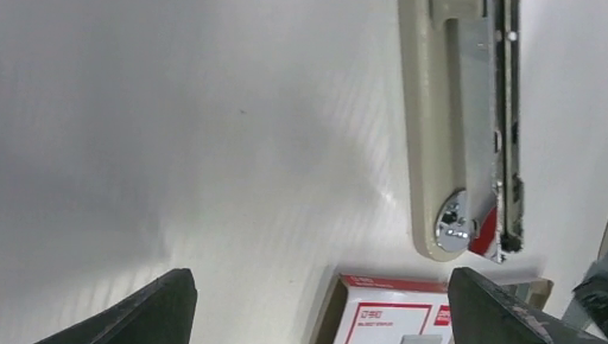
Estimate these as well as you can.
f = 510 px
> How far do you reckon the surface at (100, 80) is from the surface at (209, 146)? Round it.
roughly 4 centimeters
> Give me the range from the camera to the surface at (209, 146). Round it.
roughly 16 centimeters
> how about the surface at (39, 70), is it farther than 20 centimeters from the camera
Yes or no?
no
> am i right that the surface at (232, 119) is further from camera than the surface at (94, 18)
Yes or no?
yes
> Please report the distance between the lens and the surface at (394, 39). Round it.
roughly 18 centimeters
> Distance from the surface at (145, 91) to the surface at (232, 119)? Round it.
roughly 3 centimeters
